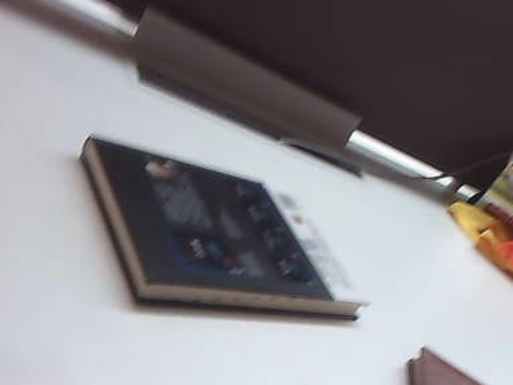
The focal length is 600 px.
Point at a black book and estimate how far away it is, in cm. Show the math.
Location: (219, 230)
Endpoints: (103, 214), (346, 283)
Size in pixels = √((346 - 103)² + (283 - 214)²) = 253 px
Real size ≈ 23.8 cm
Depth = focal length · real size / size in pixels = 600 · 23.8 / 253 = 56.4 cm
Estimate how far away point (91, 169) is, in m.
0.518
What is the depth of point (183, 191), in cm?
54.8
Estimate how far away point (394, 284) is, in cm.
73.0
